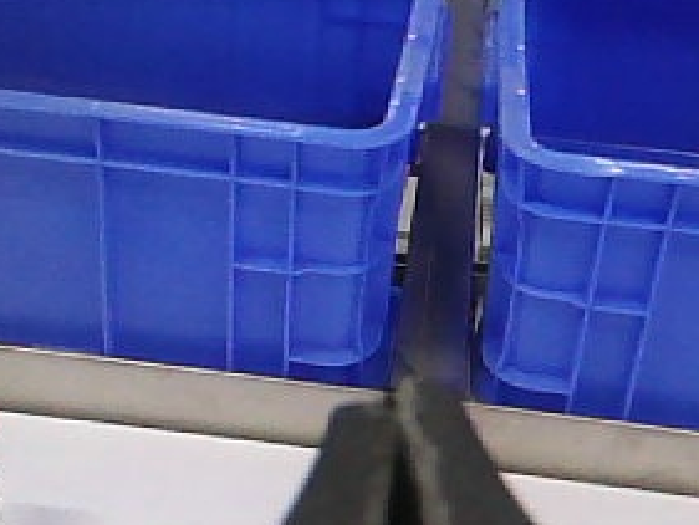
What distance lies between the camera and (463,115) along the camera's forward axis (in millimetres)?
886

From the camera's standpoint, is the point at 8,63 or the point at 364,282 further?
the point at 8,63

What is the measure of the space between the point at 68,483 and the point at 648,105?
18.59 inches

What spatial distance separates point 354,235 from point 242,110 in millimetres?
321

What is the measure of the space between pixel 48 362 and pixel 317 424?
0.461 feet

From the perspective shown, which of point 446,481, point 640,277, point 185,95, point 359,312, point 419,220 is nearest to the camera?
point 446,481

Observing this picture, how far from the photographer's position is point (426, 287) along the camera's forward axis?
0.693 metres

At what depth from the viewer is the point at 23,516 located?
57.7 centimetres

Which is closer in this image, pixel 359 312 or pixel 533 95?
pixel 359 312

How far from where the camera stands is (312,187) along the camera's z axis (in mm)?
565

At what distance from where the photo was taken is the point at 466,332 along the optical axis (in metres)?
0.663

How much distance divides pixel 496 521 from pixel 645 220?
0.480 meters

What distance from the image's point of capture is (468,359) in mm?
644

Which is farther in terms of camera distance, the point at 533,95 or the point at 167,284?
the point at 533,95

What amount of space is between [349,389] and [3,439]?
6.82 inches

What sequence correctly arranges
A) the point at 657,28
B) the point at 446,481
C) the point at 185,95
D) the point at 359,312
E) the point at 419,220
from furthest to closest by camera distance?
1. the point at 185,95
2. the point at 657,28
3. the point at 419,220
4. the point at 359,312
5. the point at 446,481

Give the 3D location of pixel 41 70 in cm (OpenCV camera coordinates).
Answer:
(-22.2, -13.8, 88.0)

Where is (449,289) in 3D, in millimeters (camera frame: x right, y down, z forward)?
(56, 15, 692)

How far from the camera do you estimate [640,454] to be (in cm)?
61.9

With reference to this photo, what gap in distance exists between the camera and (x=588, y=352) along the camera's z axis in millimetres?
602

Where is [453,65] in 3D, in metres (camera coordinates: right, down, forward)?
(0.083, -0.156, 0.959)

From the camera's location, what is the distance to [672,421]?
2.037 feet

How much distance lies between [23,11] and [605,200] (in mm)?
487
